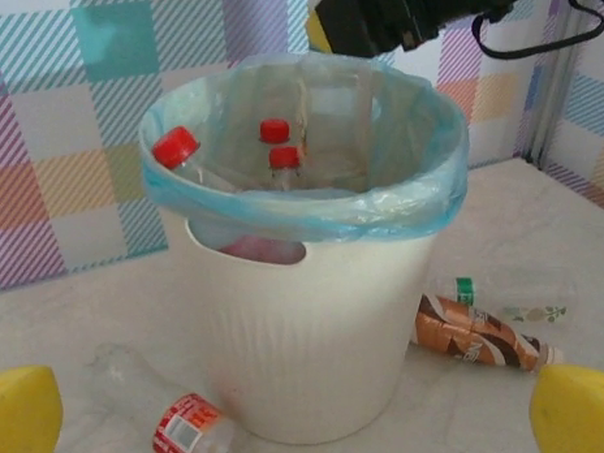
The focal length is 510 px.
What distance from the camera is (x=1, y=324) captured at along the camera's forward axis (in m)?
0.628

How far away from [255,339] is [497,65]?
691 mm

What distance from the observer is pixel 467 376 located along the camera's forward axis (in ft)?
1.874

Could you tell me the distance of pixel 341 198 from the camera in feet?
1.038

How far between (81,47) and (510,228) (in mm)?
652

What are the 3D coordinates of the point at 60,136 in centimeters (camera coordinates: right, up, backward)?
(-30.0, 11.2, -62.1)

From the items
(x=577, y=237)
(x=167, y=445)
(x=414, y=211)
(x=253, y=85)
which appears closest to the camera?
(x=414, y=211)

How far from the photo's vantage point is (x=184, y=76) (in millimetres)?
646

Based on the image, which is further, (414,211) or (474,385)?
(474,385)

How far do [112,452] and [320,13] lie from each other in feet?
1.450

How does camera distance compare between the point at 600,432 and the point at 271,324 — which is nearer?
the point at 600,432

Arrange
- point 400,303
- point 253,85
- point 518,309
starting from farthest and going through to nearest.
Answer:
point 518,309, point 253,85, point 400,303

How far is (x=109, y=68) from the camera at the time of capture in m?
0.602

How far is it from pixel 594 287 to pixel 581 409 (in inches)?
27.53

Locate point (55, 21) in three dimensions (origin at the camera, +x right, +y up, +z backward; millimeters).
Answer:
(-275, 229, -550)

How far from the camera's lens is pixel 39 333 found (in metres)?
0.617

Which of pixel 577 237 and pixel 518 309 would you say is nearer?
pixel 518 309

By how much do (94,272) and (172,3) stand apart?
0.375m

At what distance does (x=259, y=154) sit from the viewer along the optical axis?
534 millimetres

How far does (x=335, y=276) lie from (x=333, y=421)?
19.6 centimetres

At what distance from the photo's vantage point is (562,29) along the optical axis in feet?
2.806

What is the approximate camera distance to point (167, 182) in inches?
13.33

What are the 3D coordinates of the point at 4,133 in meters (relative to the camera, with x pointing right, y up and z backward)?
(-0.354, 0.111, -0.592)
